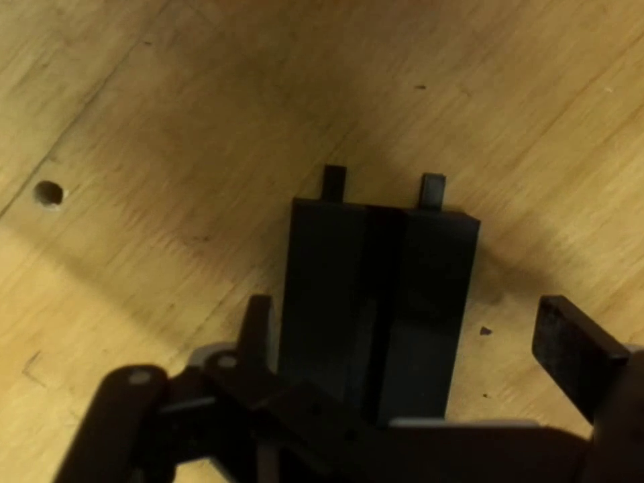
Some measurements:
Input: For this image, determine the depth of pixel (565, 212).
(A) 13.5 in
(B) 3.9 in
(C) 25.2 in
(D) 7.2 in
Output: D
Input: For this image, determine the depth of pixel (217, 396).
(A) 8.4 in
(B) 4.2 in
(C) 16.9 in
Output: B
Input: For this image, determine the depth of pixel (406, 344).
(A) 7.0 in
(B) 14.1 in
Output: A
